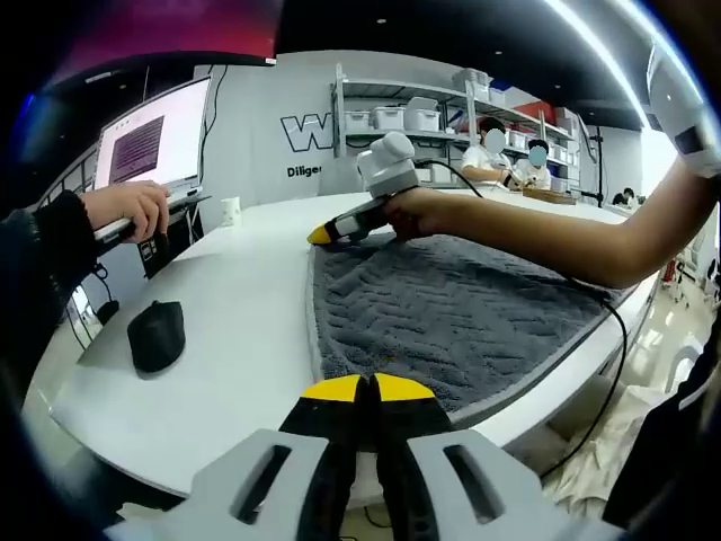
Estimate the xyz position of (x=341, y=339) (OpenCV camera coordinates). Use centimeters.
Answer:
(-1.6, 5.0, 16.5)

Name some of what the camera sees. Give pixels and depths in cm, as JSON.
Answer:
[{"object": "white table", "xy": [225, 304], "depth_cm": 22.6}, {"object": "grey towel", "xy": [451, 310], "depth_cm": 19.0}]

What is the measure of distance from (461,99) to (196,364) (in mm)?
3293

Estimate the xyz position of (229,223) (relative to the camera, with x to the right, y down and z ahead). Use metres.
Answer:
(-0.424, -0.146, 0.654)

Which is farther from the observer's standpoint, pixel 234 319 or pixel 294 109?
pixel 294 109

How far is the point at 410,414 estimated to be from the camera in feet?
0.245

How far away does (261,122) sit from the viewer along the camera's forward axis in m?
2.203

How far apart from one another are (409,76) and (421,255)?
3354 millimetres

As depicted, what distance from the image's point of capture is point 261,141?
229.5cm

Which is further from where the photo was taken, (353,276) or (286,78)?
(286,78)

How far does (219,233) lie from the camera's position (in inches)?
22.69

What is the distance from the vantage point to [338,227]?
0.316 meters

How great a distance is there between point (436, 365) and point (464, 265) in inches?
6.62

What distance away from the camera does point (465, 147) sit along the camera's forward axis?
2806 mm

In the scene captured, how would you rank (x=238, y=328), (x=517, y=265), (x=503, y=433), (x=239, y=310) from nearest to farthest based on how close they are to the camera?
(x=503, y=433) → (x=238, y=328) → (x=239, y=310) → (x=517, y=265)

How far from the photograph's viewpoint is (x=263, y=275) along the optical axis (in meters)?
0.294

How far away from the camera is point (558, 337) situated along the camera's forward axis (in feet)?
0.443

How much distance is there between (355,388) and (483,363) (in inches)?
3.52
